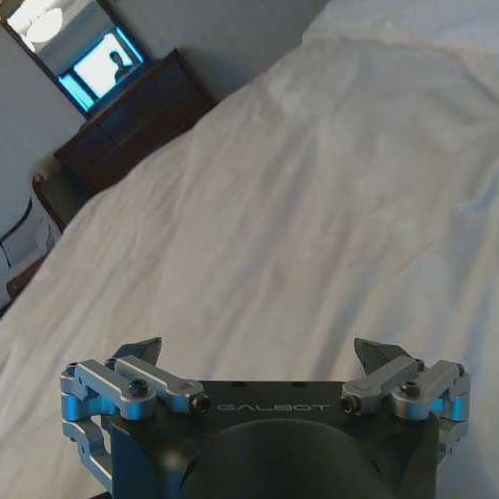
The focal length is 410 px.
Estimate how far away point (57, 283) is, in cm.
98.4
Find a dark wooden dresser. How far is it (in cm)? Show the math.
Pixel: (164, 101)
Edges: (71, 171), (196, 77)
Size in the image = √((196 − 71)² + (171 − 77)²) = 156 px
Physical size ≈ 112.4 cm
Distance from the camera = focal length × physical size / size in the image = 410 × 112.4 / 156 = 295.4 cm
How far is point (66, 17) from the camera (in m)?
2.914
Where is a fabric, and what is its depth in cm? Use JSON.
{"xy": [376, 192], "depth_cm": 41.4}
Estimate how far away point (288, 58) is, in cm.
122.6
